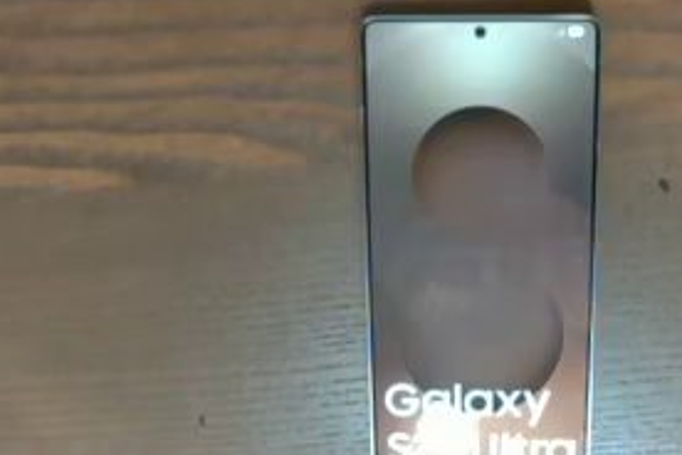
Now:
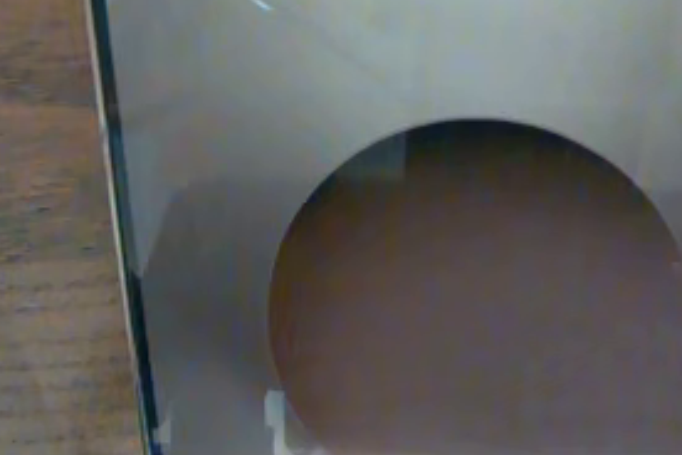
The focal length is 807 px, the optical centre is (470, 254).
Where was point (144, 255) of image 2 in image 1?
[372, 153]
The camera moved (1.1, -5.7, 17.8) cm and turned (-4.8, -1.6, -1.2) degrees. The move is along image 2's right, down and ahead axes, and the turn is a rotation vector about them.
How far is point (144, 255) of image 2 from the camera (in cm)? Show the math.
Match in image 1: (372, 153)
Lens distortion: small
Without the rotation = (372, 153) rotated by (4.8, 1.6, 1.2) degrees = (396, 82)
Disparity in x = 396 − 144 = 252 px
Pixels from centre = 396 − 470 = -74 px
Depth = (focal length × move right − pixels from centre × move ahead) ÷ disparity = (807 × 1.1 − (-74) × 17.8) ÷ 252 = (887.7 − (-1317.2)) ÷ 252 = 2204.9 ÷ 252 = 8.7 cm
